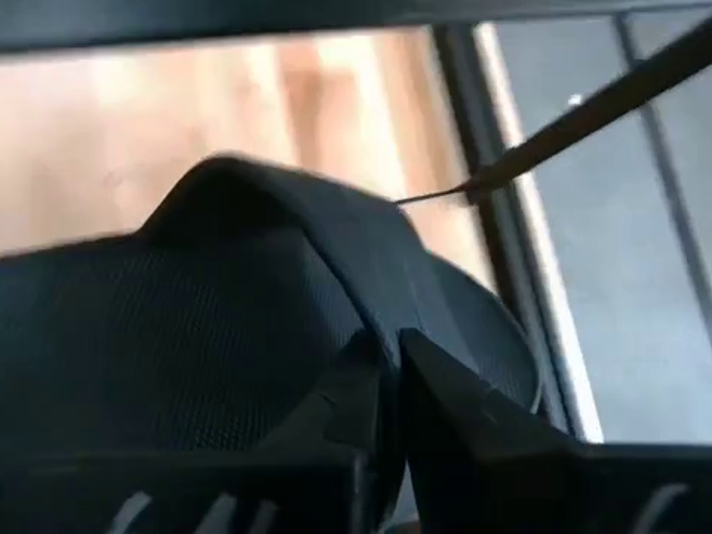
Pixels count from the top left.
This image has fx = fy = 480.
sensor-to-spot at pixel <577, 276> distance:
138.0 centimeters.
sensor-to-spot at pixel <211, 373> distance:
16.5 centimeters.
sensor-to-spot at pixel <508, 214> distance:
27.0 centimeters.
sensor-to-spot at pixel <37, 67> distance:
21.8 centimeters.
sensor-to-spot at pixel <218, 399> distance:
16.3 centimeters.
